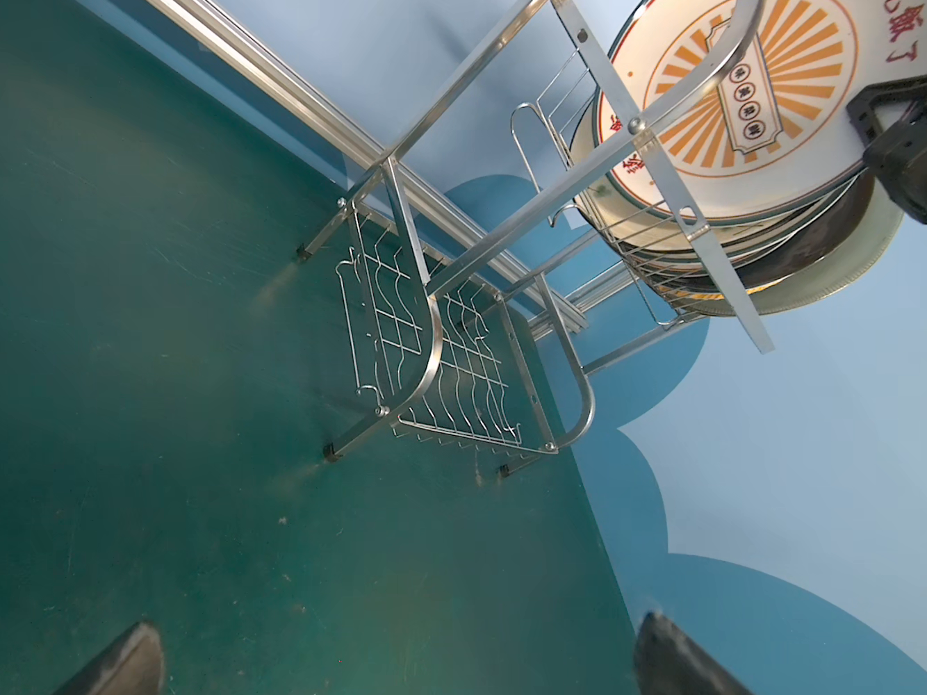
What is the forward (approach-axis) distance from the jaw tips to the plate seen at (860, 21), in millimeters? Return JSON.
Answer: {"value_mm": 281}
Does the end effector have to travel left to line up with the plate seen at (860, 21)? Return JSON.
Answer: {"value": false}
